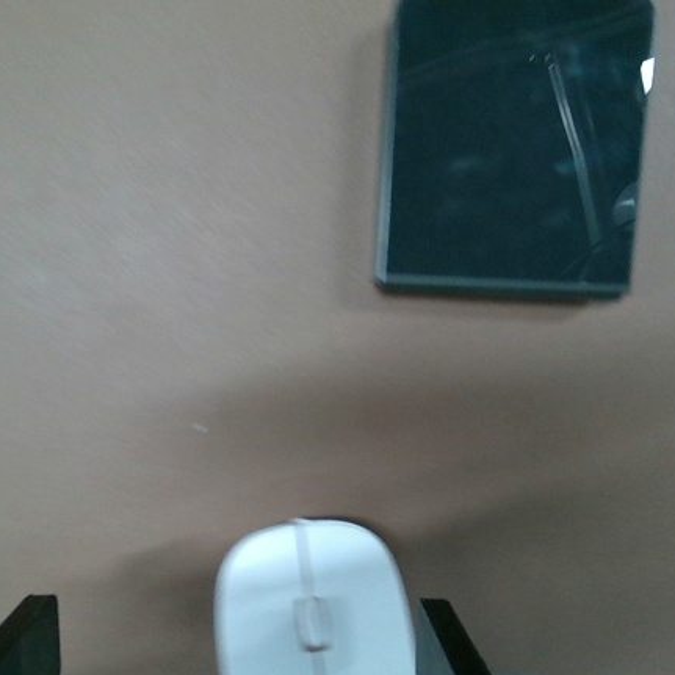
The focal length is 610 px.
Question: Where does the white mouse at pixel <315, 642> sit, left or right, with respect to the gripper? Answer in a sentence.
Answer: To bring the tool in line with the white mouse at pixel <315, 642>, nudge it right.

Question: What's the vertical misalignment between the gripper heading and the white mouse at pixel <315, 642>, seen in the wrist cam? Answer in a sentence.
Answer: The TCP, moving up or down in the tool frame to center on the white mouse at pixel <315, 642>, needs to go 18 millimeters down.

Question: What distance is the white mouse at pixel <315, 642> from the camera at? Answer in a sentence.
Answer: The estimated depth of the white mouse at pixel <315, 642> from the camera is 182 millimeters.

